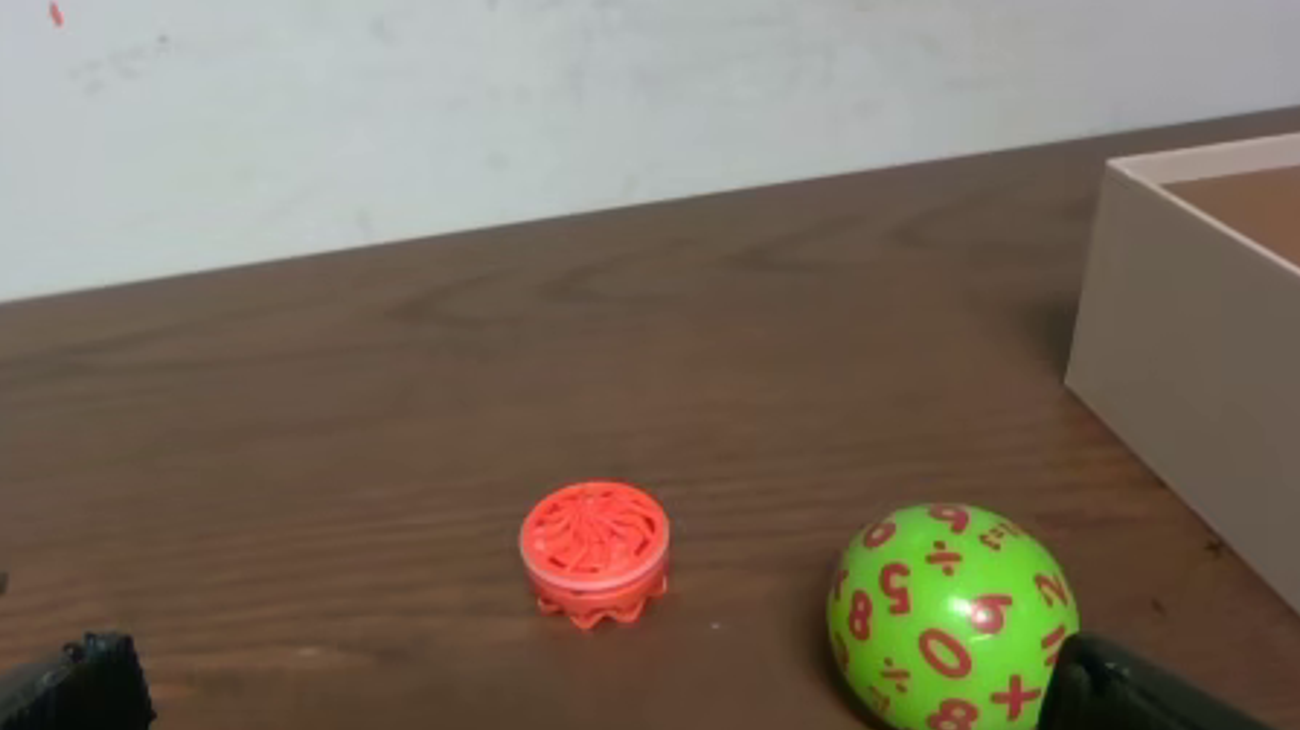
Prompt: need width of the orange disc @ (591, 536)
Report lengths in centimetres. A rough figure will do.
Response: It measures about 5 centimetres.

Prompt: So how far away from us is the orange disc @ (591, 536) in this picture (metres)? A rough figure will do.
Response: Depth: 0.32 metres.

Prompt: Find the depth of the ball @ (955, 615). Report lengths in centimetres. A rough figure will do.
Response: Somewhere near 23 centimetres.

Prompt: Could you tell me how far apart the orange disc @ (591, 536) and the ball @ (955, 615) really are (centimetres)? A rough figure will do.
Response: It's about 12 centimetres.

